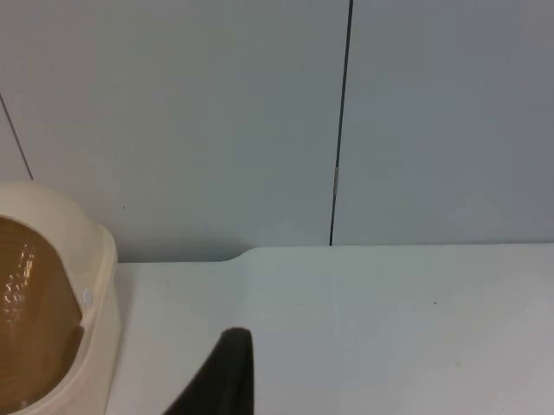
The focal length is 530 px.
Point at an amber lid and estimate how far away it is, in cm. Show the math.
Position in the image: (41, 332)
Opposite edges: (41, 236), (41, 397)
Apparent size = 397 − 236 = 161 px
Physical size ≈ 13.7 cm
Distance from the camera = focal length × physical size ÷ apparent size = 530 × 13.7 ÷ 161 = 45.1 cm
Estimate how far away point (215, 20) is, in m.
0.531
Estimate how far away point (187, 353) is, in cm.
63.5
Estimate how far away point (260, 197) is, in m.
0.704
